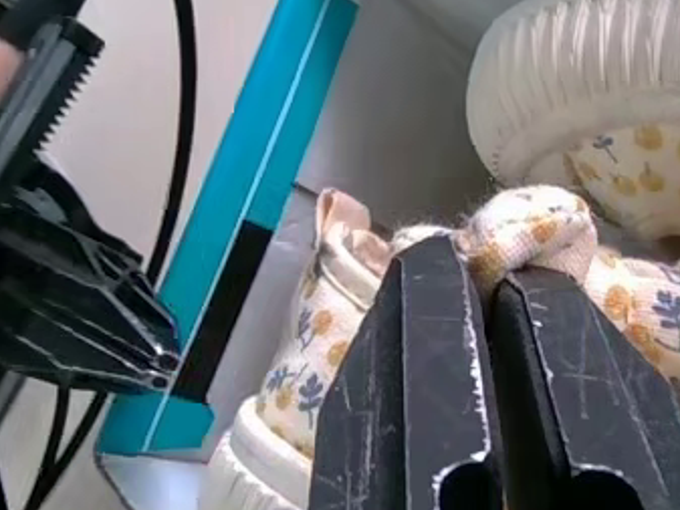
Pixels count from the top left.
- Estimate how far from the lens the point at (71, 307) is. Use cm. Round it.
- About 18 centimeters from the camera.
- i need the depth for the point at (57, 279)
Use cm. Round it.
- Maybe 19 centimeters.
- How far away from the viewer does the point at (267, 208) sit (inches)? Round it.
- Depth: 7 inches.
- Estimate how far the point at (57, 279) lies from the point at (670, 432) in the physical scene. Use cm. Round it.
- I get 15 centimeters.
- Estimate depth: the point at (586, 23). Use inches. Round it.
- Looks like 5 inches.
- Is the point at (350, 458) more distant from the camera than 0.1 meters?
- no
